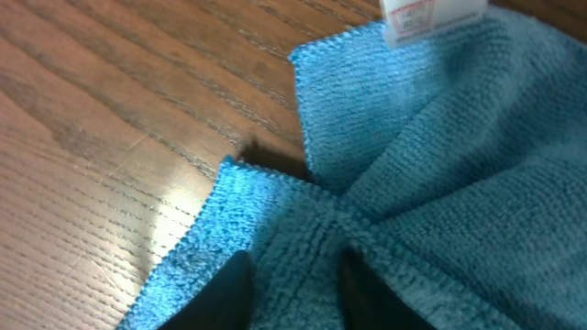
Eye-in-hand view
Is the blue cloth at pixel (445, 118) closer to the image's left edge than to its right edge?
no
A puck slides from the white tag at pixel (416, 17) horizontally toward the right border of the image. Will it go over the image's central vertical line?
no
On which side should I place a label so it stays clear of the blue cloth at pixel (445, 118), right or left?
left
